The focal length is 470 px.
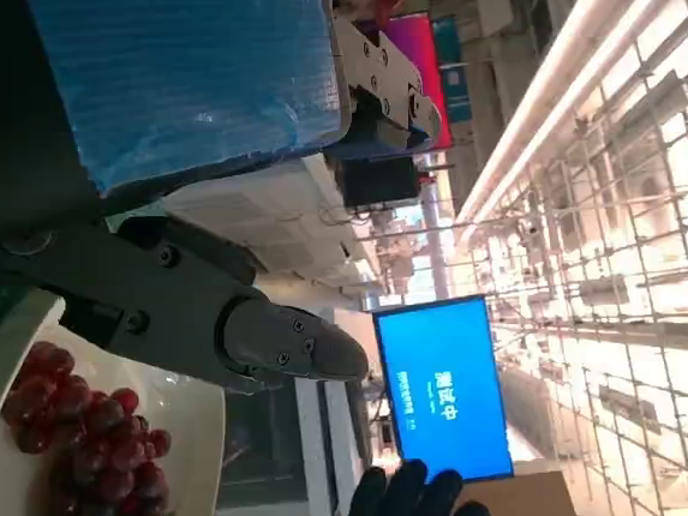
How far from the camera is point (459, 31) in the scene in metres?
5.22

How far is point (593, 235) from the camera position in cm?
466.8

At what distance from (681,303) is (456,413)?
315.3cm

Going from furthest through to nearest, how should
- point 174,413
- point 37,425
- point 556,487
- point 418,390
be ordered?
point 556,487
point 418,390
point 174,413
point 37,425

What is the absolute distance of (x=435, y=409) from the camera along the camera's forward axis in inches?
57.09

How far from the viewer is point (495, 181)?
5.58 metres

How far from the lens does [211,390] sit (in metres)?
0.42

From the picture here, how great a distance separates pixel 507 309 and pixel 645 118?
2.82 meters

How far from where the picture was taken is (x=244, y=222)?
2627 mm

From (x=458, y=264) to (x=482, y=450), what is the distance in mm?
4465

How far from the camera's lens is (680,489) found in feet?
12.63

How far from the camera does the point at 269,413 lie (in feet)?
4.92

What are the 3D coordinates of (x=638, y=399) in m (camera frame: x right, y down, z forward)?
(2.703, 1.297, 4.247)

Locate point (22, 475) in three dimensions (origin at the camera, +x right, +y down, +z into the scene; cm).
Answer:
(-17.7, 12.0, 26.3)

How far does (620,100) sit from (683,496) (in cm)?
334.3

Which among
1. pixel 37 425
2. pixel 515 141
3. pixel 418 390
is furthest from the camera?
pixel 515 141

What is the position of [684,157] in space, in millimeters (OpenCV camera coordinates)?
(2473, -727, 3312)

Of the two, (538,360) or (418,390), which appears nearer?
(418,390)

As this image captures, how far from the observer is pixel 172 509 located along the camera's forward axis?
0.38 metres

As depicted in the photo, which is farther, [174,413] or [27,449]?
[174,413]

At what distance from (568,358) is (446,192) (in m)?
2.38

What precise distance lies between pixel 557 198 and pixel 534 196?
1.020 feet

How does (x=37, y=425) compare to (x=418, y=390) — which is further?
(x=418, y=390)
